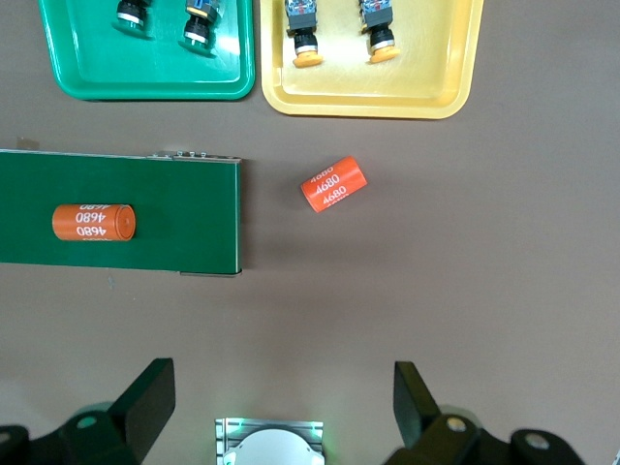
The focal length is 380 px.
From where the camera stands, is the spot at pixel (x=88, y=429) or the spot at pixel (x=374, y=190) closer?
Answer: The spot at pixel (x=88, y=429)
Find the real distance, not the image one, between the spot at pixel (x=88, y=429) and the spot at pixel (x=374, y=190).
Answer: 482 millimetres
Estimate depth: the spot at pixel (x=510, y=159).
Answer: 530 millimetres
